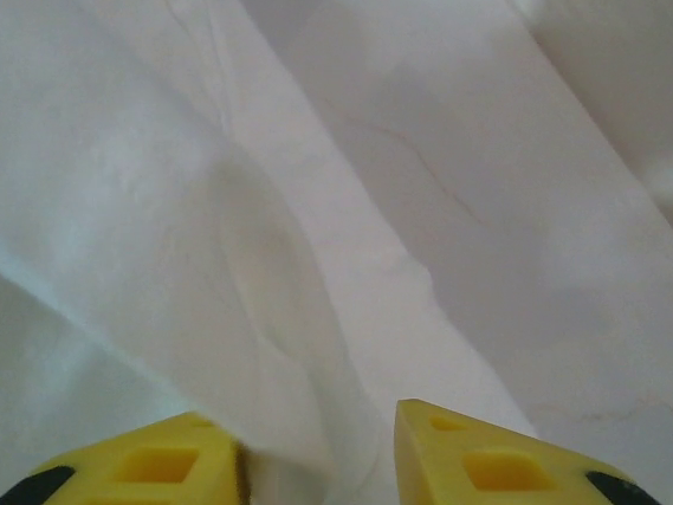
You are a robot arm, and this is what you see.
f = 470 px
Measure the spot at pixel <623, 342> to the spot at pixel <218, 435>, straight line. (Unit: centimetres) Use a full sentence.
The actual distance between the spot at pixel <623, 342> and the spot at pixel <218, 435> is close to 32.2 cm.

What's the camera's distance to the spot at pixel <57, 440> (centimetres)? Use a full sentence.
The spot at pixel <57, 440> lies at roughly 11.3 cm from the camera.

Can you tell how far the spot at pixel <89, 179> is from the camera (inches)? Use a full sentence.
The spot at pixel <89, 179> appears at a camera distance of 5.5 in.

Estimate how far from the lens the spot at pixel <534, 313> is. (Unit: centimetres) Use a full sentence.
From the viewpoint of this photo, the spot at pixel <534, 313> is 26.4 cm away.

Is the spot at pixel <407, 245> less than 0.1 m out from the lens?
No

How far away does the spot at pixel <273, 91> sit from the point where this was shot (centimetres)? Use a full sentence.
Seen from the camera, the spot at pixel <273, 91> lies at a depth of 21.2 cm.

